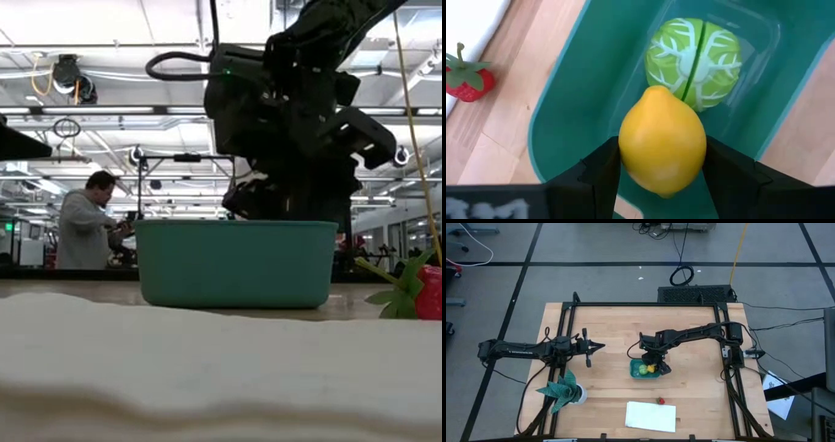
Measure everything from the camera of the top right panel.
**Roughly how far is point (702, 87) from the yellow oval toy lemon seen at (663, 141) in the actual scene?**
3.7 centimeters

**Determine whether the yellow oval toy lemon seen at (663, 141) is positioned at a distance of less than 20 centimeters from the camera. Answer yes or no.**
Yes

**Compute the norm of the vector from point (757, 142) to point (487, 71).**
20.4 centimeters

